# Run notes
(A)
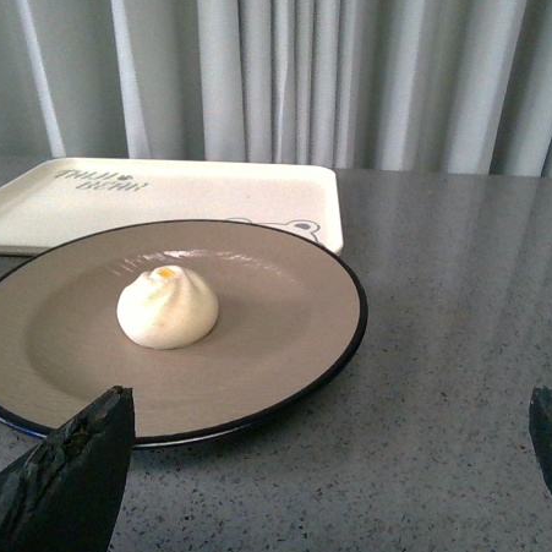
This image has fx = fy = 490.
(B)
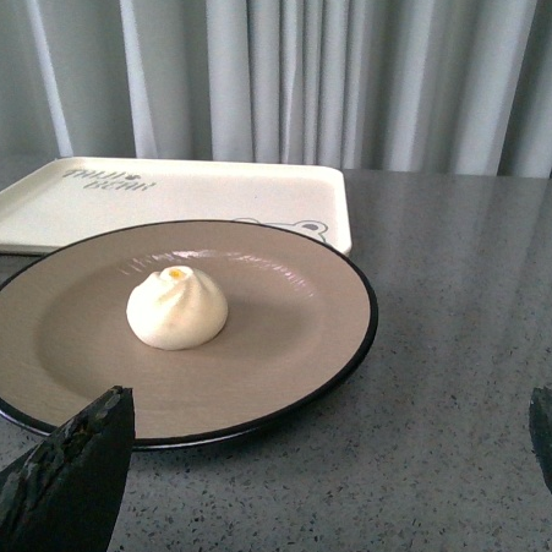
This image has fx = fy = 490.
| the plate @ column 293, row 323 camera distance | 30 centimeters |
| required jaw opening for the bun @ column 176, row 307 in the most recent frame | 6 centimeters |
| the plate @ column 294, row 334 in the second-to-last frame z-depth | 29 centimeters |
